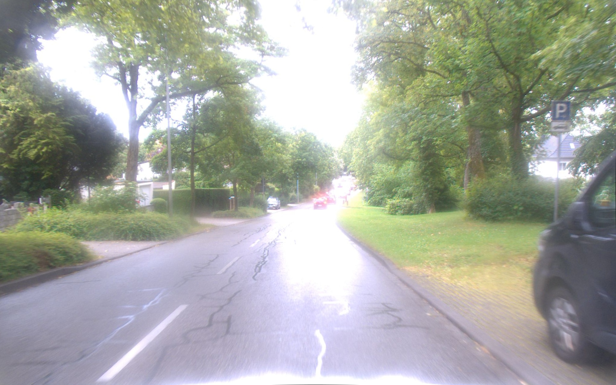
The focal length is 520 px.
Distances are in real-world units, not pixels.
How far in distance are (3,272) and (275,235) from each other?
12.7 m

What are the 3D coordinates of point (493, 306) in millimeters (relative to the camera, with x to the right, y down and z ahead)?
(2458, 1524, 7055)

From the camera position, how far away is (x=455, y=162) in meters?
43.2

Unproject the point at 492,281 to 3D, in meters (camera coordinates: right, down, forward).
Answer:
(3.18, 1.55, 9.17)

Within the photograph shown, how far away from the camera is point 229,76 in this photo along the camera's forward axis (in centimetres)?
2475

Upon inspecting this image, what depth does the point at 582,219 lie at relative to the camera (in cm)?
428

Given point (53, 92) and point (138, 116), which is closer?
point (138, 116)

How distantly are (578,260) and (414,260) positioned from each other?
689 cm

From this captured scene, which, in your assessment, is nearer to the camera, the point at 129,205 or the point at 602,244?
the point at 602,244

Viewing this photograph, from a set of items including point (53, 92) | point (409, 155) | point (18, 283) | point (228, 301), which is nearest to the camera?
point (228, 301)

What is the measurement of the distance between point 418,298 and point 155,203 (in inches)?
1296

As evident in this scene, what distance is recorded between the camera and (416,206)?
42.5 metres

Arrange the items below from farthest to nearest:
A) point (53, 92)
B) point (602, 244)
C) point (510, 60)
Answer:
point (53, 92) > point (510, 60) > point (602, 244)

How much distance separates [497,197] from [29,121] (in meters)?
21.5

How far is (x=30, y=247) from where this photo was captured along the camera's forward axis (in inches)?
438

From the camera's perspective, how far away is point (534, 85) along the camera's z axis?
15.2 m

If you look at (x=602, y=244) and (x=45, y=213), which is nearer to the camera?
(x=602, y=244)

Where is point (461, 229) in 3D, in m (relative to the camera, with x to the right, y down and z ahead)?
(4.40, 1.14, 15.34)

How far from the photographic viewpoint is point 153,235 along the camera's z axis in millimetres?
19922

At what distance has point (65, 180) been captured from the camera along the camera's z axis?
29.4 metres

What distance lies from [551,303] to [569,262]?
23.0 inches

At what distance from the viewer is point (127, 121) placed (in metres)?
26.5

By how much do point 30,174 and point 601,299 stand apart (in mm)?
26078
